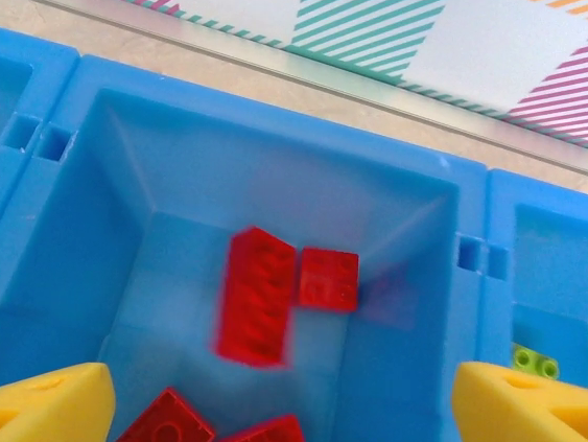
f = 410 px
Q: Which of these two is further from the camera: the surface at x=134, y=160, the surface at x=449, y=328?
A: the surface at x=134, y=160
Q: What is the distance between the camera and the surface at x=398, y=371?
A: approx. 6.1 inches
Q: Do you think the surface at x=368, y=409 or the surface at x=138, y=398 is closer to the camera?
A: the surface at x=368, y=409
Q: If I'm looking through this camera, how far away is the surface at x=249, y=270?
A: approx. 8.2 inches
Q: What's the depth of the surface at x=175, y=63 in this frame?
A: approx. 11.4 inches
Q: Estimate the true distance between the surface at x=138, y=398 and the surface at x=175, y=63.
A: approx. 8.7 inches
